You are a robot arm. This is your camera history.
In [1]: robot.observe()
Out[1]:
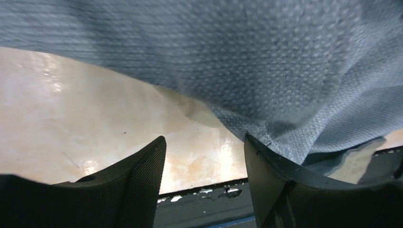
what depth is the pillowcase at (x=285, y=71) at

114 mm

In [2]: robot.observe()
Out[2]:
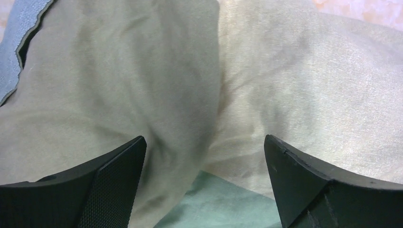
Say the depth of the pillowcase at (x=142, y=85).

159 mm

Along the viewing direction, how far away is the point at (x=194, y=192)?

171 mm

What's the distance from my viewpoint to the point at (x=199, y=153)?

166 mm

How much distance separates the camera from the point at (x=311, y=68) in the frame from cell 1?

114 mm

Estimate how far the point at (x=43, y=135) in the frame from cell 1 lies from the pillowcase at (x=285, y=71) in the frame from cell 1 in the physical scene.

172 mm

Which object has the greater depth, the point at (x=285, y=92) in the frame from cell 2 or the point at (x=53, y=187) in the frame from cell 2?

The point at (x=285, y=92) in the frame from cell 2

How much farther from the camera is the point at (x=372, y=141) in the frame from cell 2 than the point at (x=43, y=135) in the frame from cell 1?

28 mm

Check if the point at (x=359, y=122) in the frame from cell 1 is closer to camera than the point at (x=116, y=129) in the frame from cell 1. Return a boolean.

False

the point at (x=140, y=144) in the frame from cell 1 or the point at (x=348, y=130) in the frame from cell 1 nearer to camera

The point at (x=140, y=144) in the frame from cell 1

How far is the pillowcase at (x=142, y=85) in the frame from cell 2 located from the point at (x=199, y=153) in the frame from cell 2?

70 mm

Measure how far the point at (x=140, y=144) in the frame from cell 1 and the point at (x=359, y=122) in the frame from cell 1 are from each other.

208 mm

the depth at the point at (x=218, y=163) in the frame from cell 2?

174 mm

